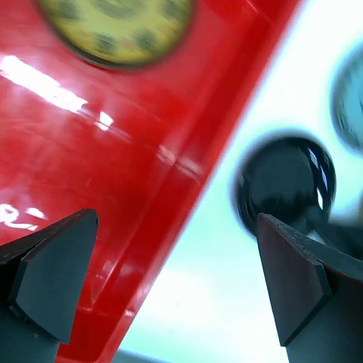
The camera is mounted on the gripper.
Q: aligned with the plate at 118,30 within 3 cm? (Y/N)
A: N
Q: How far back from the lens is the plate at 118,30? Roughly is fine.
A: Looks like 29 cm.
